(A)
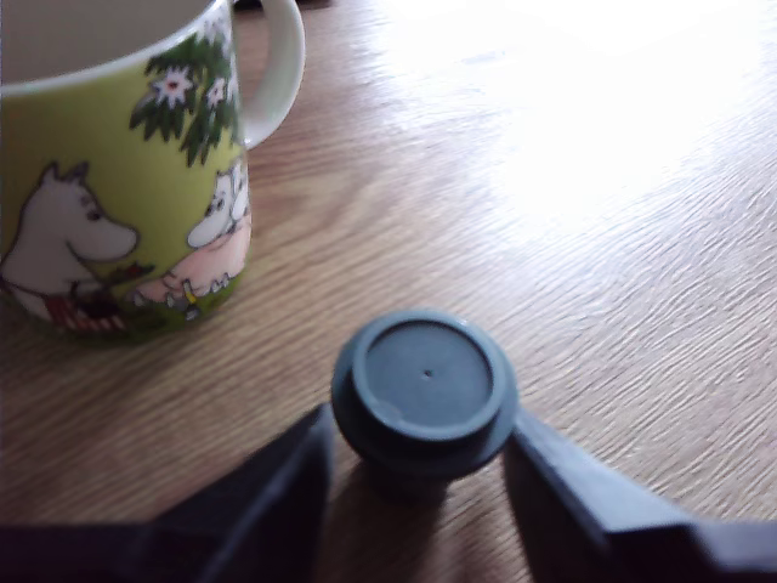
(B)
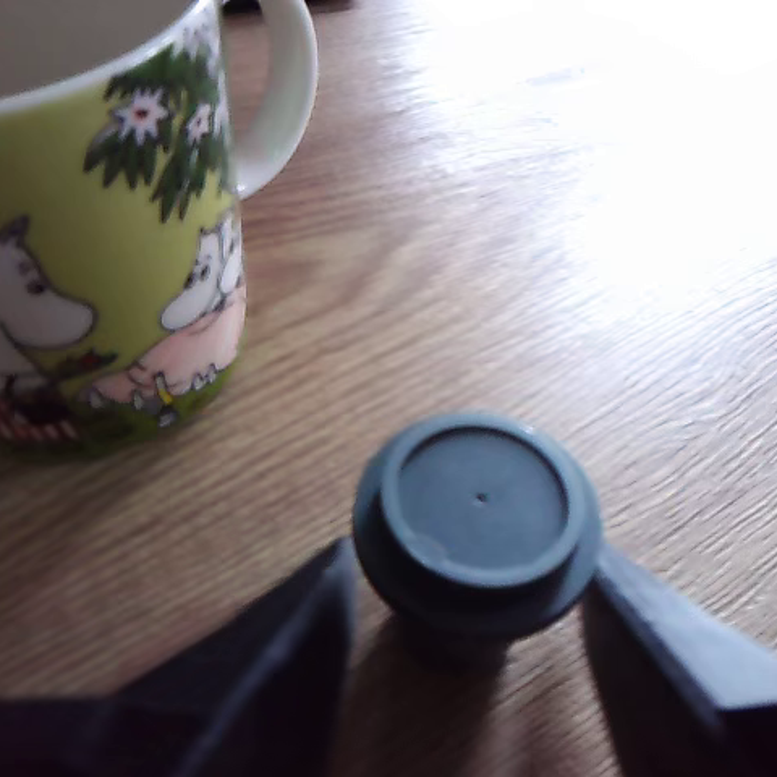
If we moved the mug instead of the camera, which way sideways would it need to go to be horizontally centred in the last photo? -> Right.
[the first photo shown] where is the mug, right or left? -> Left.
